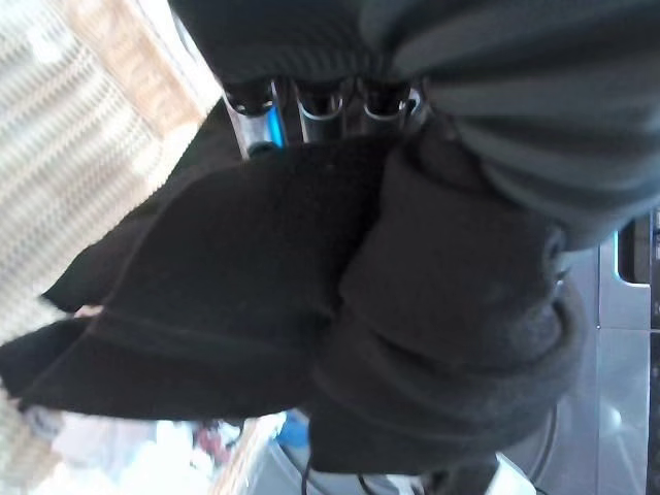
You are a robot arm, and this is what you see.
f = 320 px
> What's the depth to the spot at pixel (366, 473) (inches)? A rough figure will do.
4
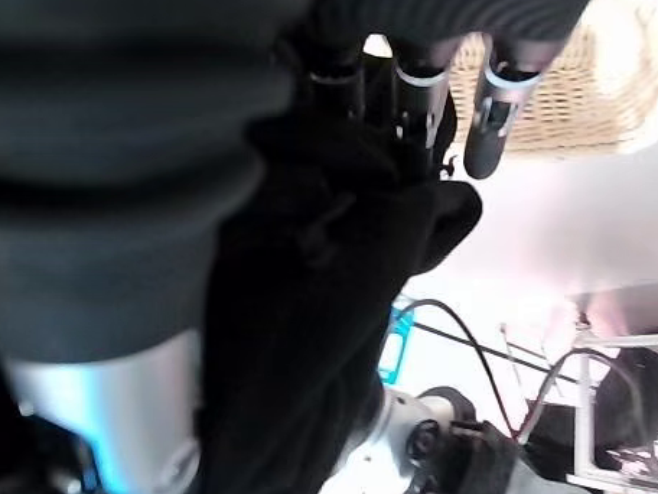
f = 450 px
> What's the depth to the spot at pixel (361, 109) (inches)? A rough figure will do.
7
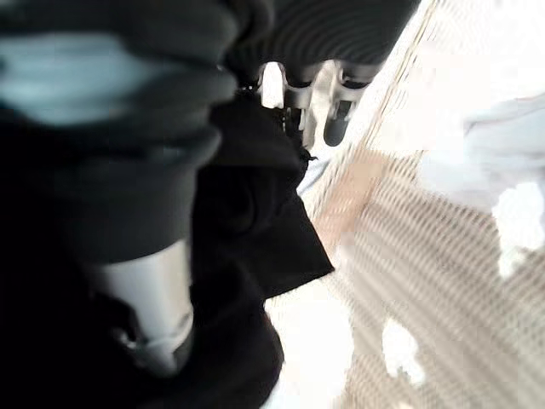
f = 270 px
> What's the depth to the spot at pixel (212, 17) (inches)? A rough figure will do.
2
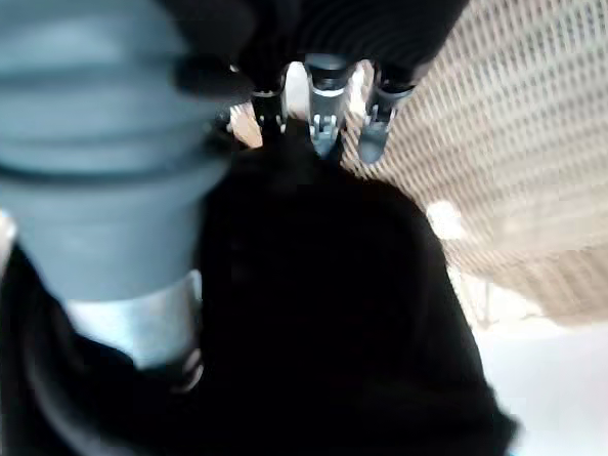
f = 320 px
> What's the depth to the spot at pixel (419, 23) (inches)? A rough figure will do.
3
